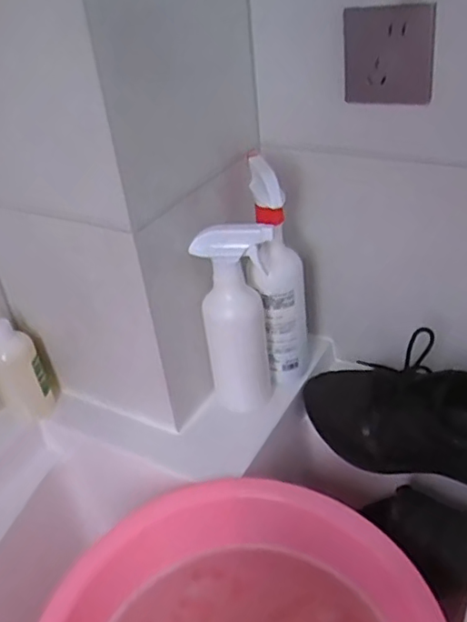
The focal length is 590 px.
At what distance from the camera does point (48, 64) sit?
0.495 metres

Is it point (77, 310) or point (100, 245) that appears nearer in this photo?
point (100, 245)

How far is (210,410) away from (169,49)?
43.8 centimetres

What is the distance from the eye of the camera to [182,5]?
67.9cm

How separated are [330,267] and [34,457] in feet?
1.453

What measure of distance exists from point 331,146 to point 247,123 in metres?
0.105

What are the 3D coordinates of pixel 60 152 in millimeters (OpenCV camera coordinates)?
(-155, -143, 544)

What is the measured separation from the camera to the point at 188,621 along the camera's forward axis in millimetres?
584

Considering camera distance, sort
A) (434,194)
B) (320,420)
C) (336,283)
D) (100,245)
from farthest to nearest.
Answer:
(336,283)
(320,420)
(434,194)
(100,245)

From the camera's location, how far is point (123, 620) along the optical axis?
58.7 cm

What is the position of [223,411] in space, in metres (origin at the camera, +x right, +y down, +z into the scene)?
(-0.012, 0.121, 0.714)

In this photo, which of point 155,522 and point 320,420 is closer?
point 155,522

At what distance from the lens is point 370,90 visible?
0.605 meters

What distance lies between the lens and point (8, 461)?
0.714 metres

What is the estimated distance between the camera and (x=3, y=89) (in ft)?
1.760

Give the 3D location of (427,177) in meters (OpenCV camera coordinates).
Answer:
(0.208, -0.142, 0.633)

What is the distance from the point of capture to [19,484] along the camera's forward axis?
2.346 feet

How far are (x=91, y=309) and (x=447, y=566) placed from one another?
0.448 metres

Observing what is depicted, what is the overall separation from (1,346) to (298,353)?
350mm

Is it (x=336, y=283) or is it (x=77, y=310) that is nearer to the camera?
(x=77, y=310)

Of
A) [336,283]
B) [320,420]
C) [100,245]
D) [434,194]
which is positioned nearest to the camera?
[100,245]

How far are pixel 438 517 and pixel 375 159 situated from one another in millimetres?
381

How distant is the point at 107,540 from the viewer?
609 mm
